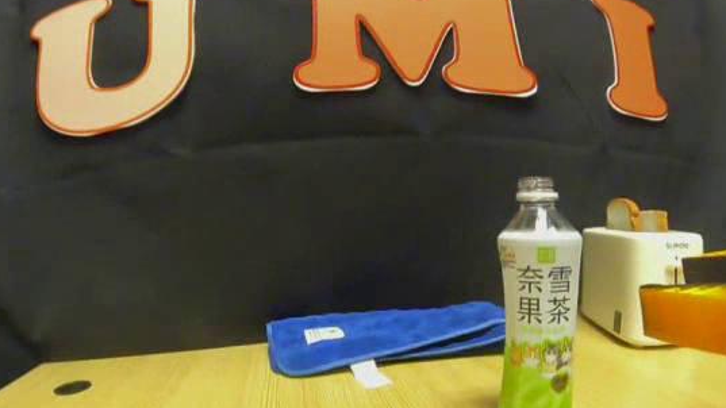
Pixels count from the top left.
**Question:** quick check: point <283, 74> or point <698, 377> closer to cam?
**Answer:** point <698, 377>

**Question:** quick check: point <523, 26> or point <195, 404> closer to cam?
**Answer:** point <195, 404>

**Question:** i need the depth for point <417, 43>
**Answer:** 62.2 centimetres

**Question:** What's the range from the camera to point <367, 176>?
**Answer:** 62.7 centimetres

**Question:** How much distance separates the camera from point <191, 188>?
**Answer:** 61.0 centimetres

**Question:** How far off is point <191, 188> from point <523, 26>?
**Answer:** 60.2 centimetres

